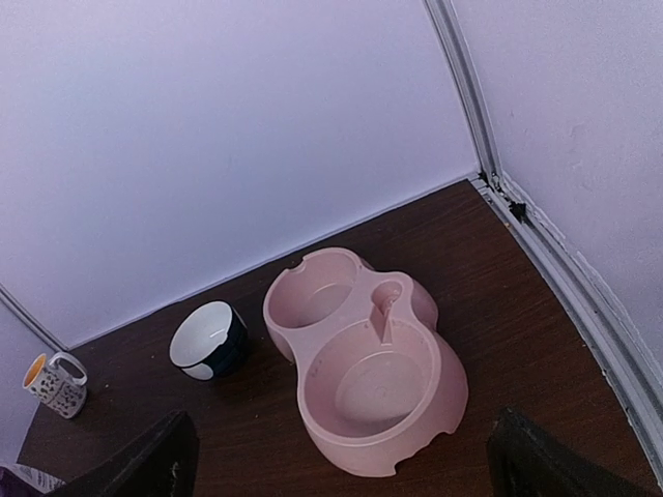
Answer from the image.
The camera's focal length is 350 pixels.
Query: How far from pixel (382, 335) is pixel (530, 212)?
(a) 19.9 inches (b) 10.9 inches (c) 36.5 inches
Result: b
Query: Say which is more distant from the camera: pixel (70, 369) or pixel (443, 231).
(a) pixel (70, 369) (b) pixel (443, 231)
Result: a
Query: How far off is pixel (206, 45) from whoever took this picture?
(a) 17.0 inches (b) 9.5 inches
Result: a
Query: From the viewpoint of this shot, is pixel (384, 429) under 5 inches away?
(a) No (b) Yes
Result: a
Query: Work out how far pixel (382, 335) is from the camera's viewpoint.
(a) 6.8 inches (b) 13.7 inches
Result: b
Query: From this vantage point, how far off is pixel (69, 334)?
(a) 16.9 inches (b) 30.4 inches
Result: b
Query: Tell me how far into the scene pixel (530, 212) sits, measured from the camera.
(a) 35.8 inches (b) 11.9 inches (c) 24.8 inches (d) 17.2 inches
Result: d
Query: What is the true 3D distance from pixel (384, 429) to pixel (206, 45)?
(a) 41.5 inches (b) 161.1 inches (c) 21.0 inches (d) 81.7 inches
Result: c
